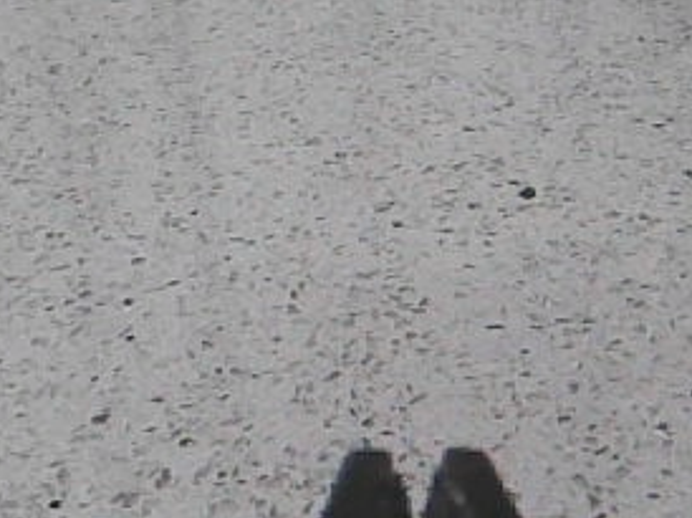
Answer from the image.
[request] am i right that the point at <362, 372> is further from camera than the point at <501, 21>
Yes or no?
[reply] No
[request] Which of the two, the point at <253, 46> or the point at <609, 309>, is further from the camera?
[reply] The point at <253, 46>
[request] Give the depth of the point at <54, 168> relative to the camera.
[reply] ~0.292 metres
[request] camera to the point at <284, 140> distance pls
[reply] ~0.295 metres
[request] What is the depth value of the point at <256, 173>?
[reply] ~0.283 metres
